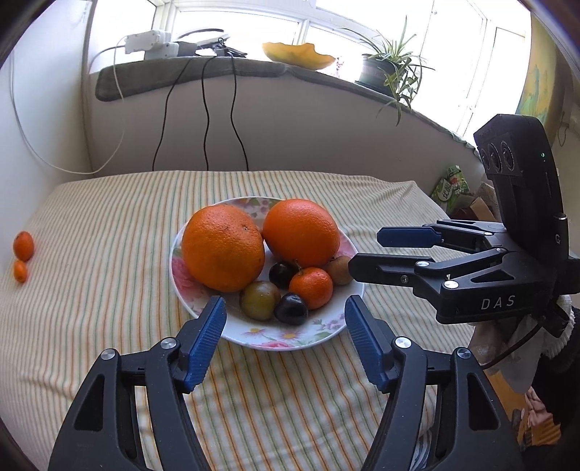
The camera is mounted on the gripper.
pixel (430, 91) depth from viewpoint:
0.880 meters.
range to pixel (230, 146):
0.465 meters.
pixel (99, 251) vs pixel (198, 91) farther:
Pixel (198, 91).
